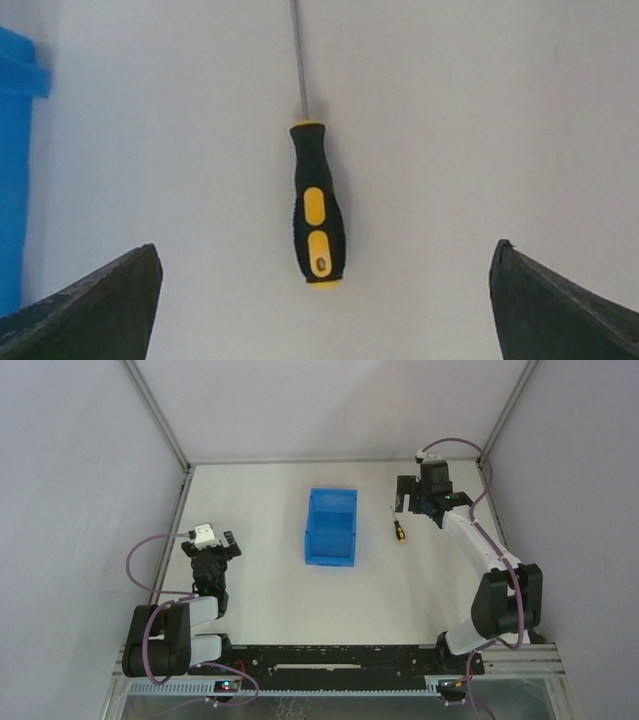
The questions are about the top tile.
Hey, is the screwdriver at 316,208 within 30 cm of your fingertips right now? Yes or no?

Yes.

